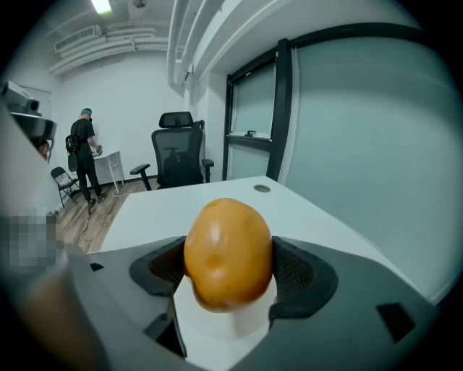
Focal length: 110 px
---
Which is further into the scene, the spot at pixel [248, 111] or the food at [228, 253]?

the spot at pixel [248, 111]

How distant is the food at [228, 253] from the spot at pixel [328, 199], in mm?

approx. 854 millimetres

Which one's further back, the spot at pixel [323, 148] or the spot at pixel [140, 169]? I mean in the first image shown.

the spot at pixel [140, 169]

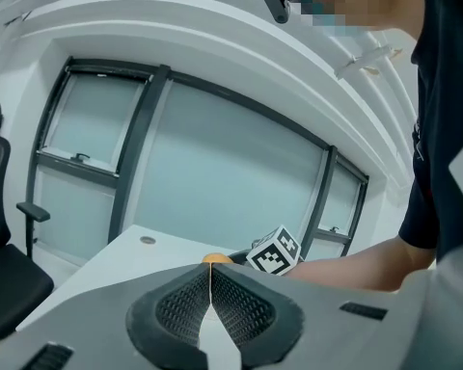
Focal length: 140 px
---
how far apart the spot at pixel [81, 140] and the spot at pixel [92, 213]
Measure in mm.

approx. 606 millimetres

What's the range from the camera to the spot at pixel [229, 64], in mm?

approx. 777 millimetres

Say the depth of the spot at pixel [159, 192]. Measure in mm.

approx. 1006 millimetres

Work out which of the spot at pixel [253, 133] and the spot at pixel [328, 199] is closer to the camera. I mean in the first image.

the spot at pixel [328, 199]

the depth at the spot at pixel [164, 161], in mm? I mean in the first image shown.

approx. 1028 millimetres

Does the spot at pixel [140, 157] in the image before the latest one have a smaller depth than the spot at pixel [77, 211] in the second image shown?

no

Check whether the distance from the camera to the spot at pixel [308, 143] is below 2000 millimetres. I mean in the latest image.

yes

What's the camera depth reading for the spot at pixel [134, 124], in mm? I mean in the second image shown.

approx. 820 millimetres

